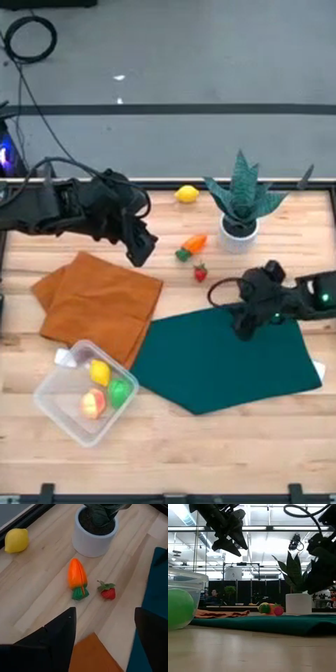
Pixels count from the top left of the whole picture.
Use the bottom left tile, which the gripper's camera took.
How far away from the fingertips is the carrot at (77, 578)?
Measured from the fingertips, the carrot at (77, 578) is 202 millimeters away.
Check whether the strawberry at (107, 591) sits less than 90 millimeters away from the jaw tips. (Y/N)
N
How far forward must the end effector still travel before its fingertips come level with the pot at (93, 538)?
The gripper's remaining advance to be level with the pot at (93, 538) is 223 millimeters.
